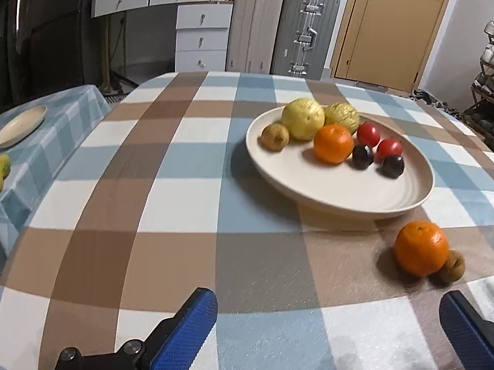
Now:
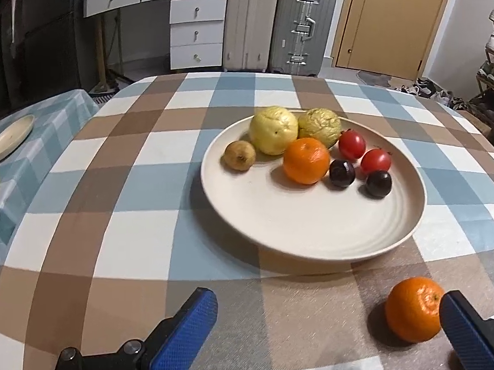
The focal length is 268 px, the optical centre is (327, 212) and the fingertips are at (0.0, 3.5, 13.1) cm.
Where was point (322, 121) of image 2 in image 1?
[345, 112]
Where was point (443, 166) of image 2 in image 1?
[444, 159]
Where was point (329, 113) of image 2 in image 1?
[350, 106]
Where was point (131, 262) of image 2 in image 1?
[178, 219]
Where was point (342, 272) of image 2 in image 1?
[370, 231]
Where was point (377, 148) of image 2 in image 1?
[390, 138]
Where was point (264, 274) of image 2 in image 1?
[306, 228]
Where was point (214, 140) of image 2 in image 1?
[252, 123]
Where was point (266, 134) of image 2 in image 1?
[299, 120]
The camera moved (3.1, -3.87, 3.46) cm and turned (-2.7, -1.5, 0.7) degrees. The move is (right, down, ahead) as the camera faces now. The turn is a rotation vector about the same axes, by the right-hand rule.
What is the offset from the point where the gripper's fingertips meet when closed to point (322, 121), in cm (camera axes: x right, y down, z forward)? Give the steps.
In image 1: (345, 112)
Lens distortion: small
Corrected for the turn = (345, 112) rotated by (2.7, 1.5, -0.7) degrees = (351, 97)
Parallax in x = 351 − 322 = 29 px
Pixels from centre = 351 − 327 = 24 px
Depth = (focal length × move right − pixels from centre × move ahead) ÷ parallax = (268 × 3.1 − 24 × 3.46) ÷ 29 = (830.8 − 83.04) ÷ 29 = 747.76 ÷ 29 = 25.8 cm
Right of the camera ≈ -0.5 cm
Down from the camera ≈ -9.2 cm
Offset = (right, down, depth) − fingertips = (-0.5, -9.2, 25.8) − (0.0, 3.5, 13.1) = (-0.5, -12.7, 12.7) cm
Would closing now pinch that exact spot? no
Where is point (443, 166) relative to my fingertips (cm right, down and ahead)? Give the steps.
In image 1: (444, 159)
Lens distortion: too large to triangulate
Depth by eye ≈ 32.9 cm
Right of the camera ≈ 15.4 cm
Down from the camera ≈ -6.1 cm
Offset = (right, down, depth) − fingertips = (15.4, -6.1, 32.9) − (0.0, 3.5, 13.1) = (15.4, -9.6, 19.8) cm
Would closing now pinch that exact spot? no
